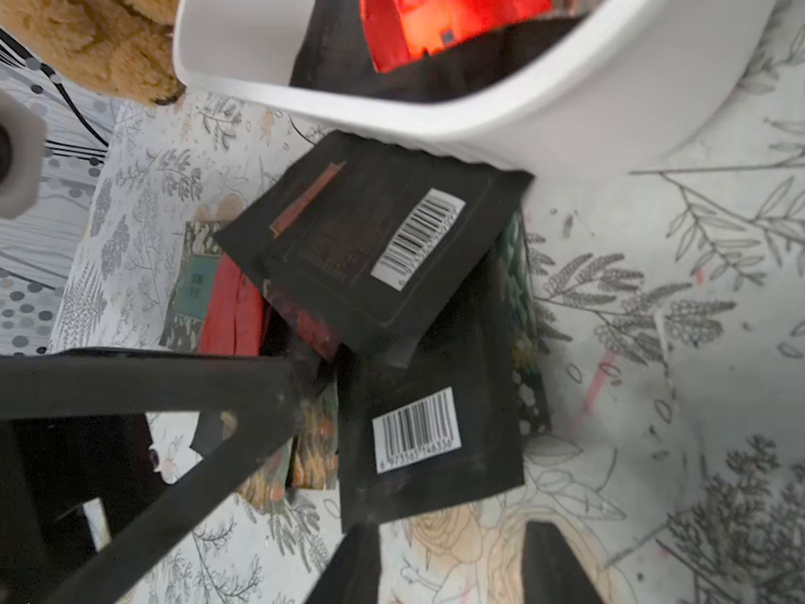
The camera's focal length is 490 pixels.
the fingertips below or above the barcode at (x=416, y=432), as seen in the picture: below
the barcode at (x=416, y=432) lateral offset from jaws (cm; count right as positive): -1.1
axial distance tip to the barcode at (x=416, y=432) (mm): 49
